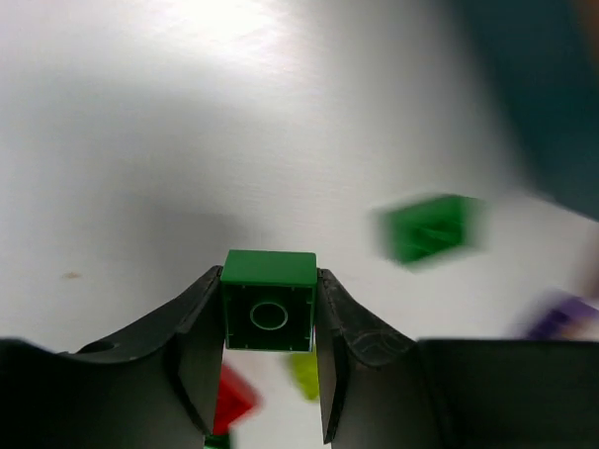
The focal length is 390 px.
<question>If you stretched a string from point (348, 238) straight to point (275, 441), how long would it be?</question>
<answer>The distance is about 17.3 cm.</answer>
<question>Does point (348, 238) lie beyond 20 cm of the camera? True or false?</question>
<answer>True</answer>
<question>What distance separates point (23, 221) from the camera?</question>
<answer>It's roughly 19.5 cm from the lens.</answer>
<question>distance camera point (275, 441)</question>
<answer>That's 29.7 cm.</answer>
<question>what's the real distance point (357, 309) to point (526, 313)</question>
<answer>~29.5 cm</answer>
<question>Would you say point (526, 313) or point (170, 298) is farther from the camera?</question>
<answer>Looks like point (526, 313).</answer>
